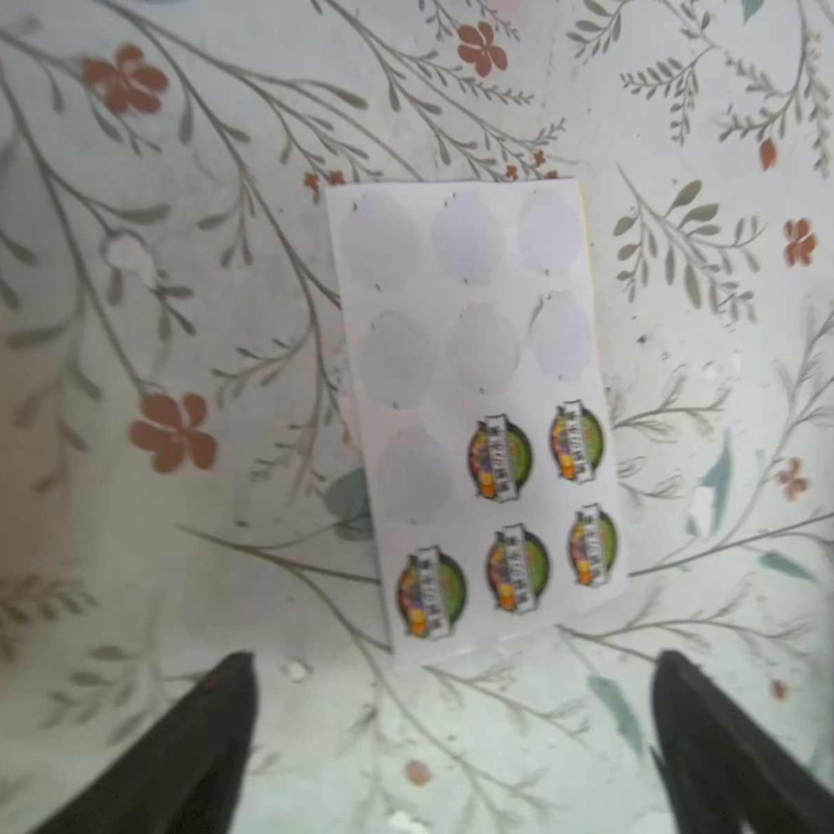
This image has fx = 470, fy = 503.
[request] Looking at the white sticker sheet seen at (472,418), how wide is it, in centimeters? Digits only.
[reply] 7.2
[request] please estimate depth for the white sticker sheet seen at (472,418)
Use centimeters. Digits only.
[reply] 12.9
